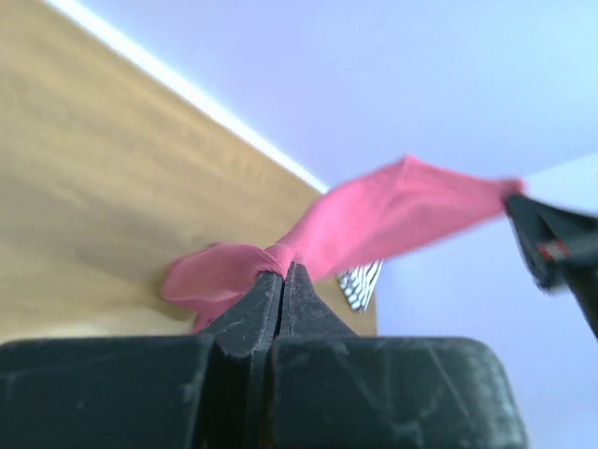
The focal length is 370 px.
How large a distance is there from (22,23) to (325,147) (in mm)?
505

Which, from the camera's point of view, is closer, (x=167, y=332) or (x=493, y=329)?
(x=167, y=332)

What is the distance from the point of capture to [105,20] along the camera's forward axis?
0.509m

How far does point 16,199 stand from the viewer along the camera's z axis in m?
0.380

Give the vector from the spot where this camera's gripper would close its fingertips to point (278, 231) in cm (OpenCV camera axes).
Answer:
(-3.8, -1.3, 55.7)

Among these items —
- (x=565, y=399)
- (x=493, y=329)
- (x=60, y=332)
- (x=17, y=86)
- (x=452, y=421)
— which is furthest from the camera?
(x=493, y=329)

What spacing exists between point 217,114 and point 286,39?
0.188 m

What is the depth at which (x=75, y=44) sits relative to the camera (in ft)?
1.572

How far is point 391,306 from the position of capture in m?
0.925

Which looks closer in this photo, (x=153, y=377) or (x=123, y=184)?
(x=153, y=377)

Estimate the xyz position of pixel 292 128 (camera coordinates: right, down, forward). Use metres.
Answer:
(-0.017, -0.195, 0.705)

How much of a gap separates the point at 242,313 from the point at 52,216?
0.409 m

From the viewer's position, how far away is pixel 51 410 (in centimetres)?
3.0

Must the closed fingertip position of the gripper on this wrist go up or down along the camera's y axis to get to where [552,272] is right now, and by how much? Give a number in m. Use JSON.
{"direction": "down", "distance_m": 0.023}

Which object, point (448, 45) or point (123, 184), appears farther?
point (448, 45)

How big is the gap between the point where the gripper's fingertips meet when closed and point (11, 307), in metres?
0.349

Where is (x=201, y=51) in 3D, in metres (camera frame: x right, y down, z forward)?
(-0.153, -0.271, 0.554)

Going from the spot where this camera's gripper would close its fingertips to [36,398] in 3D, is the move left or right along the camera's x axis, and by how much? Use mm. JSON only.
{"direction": "left", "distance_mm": 17}

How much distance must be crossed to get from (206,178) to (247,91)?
0.166 m

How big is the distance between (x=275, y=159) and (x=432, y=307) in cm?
50.2

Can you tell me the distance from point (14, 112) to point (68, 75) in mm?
92

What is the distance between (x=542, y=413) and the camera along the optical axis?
2.196 feet

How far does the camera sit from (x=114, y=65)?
0.517 meters

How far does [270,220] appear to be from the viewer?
2.281 feet

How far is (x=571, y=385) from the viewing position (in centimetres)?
65.6

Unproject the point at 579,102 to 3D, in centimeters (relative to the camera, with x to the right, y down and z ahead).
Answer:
(49.0, -22.4, 63.7)

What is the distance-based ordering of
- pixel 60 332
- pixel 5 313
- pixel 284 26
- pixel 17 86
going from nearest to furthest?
1. pixel 5 313
2. pixel 60 332
3. pixel 17 86
4. pixel 284 26
